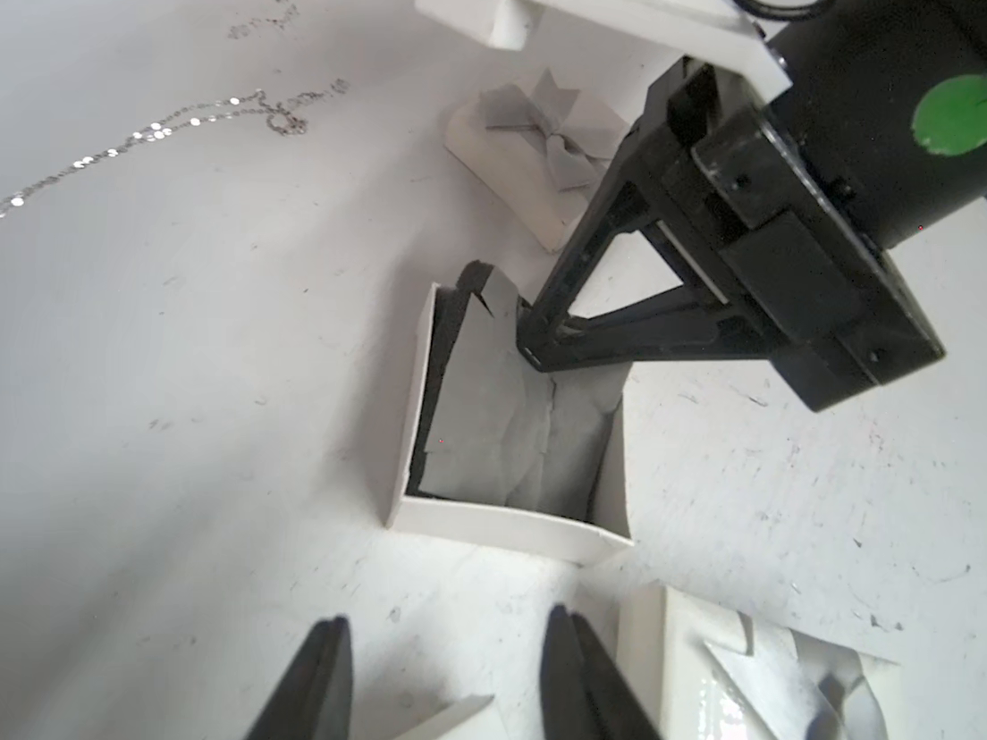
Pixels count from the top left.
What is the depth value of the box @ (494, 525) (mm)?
188 mm
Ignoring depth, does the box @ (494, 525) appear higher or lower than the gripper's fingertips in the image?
higher
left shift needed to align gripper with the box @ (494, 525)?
no
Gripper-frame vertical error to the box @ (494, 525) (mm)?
56 mm down
